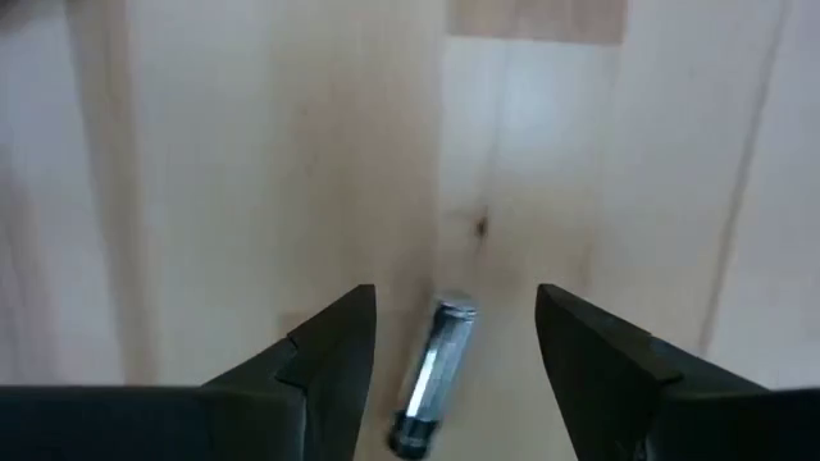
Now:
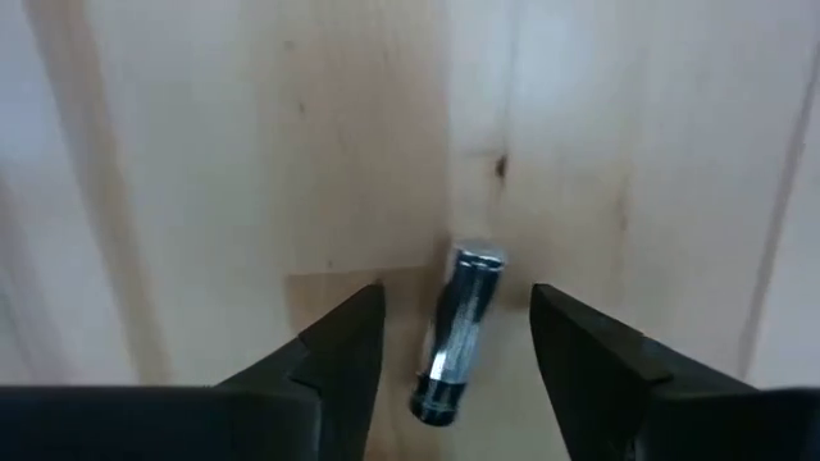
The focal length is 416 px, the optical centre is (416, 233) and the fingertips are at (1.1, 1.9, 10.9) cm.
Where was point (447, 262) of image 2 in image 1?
[427, 311]
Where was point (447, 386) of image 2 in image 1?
[422, 423]
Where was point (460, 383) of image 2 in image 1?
[434, 421]
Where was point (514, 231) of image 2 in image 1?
[490, 285]
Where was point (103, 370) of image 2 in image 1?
[92, 373]
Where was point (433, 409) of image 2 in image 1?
[408, 444]
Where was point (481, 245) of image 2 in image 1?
[460, 296]
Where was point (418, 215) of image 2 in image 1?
[405, 266]
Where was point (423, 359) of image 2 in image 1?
[401, 397]
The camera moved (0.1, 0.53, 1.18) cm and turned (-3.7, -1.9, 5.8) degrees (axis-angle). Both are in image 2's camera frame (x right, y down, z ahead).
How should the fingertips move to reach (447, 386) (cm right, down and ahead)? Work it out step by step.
In image 1: (422, 423)
Lens distortion: small
Corrected for the turn = (422, 423) rotated by (3.7, 1.9, -5.8) degrees = (453, 390)
Disparity in x = 453 - 447 = 6 px, too small to triangulate
Depth by eye ≈ 10.2 cm
Right of the camera = (x - centre x) · depth / focal length = (447 - 416) · 10.2 / 416 = 0.8 cm
Down from the camera = (y - centre y) · depth / focal length = (386 - 233) · 10.2 / 416 = 3.8 cm
Offset = (right, down, depth) - fingertips = (0.8, 3.8, 10.2) - (1.1, 1.9, 10.9) = (-0.3, 1.9, -0.7) cm
Between the fingers? maybe
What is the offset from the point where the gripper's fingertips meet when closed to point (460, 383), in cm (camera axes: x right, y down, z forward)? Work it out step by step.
In image 1: (434, 421)
Lens distortion: small
Corrected for the turn = (434, 421) rotated by (3.7, 1.9, -5.8) degrees = (464, 387)
Disparity in x = 464 - 460 = 4 px, too small to triangulate
Depth by eye ≈ 10.3 cm
Right of the camera = (x - centre x) · depth / focal length = (460 - 416) · 10.3 / 416 = 1.1 cm
Down from the camera = (y - centre y) · depth / focal length = (383 - 233) · 10.3 / 416 = 3.7 cm
Offset = (right, down, depth) - fingertips = (1.1, 3.7, 10.3) - (1.1, 1.9, 10.9) = (0.0, 1.8, -0.6) cm
Between the fingers? maybe
